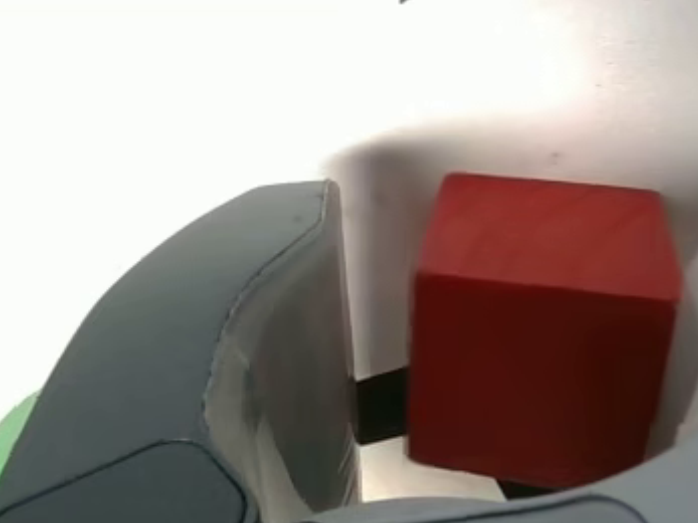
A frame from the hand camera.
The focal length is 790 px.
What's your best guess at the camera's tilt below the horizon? Approx. 58 deg
